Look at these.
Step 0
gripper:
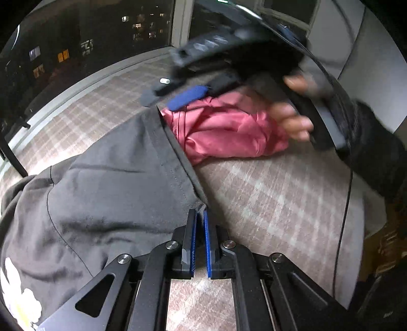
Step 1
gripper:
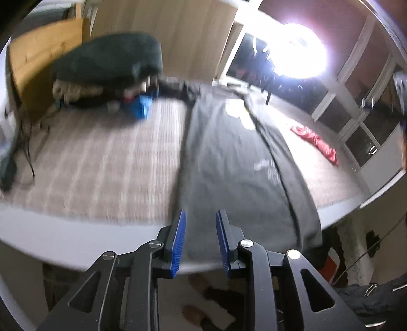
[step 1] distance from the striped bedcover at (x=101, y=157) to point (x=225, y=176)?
They're about 22.3 cm apart.
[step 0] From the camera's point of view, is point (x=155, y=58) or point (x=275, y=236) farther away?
The more distant is point (x=155, y=58).
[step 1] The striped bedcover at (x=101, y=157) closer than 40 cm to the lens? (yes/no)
yes
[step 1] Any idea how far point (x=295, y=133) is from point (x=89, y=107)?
~74.4 cm
